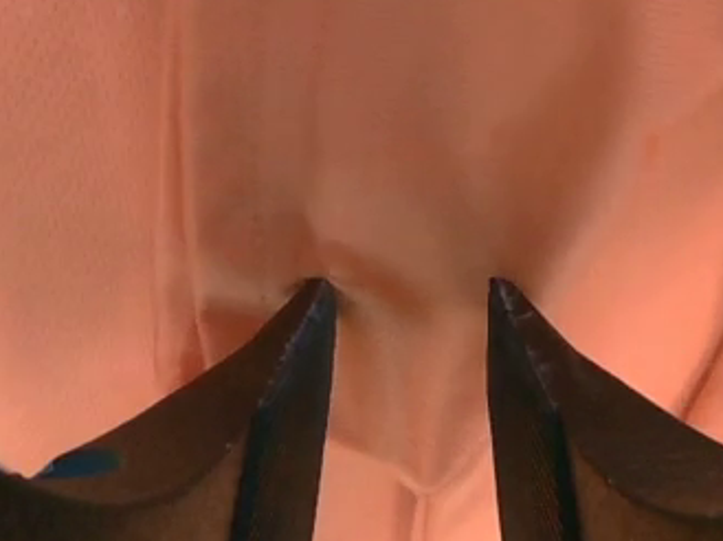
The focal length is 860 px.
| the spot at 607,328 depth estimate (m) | 0.164 |
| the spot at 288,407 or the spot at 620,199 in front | spot at 288,407 |
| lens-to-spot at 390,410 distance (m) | 0.164 |
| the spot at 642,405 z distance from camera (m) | 0.092 |
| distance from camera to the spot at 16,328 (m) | 0.143 |
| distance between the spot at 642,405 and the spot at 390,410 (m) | 0.077 |
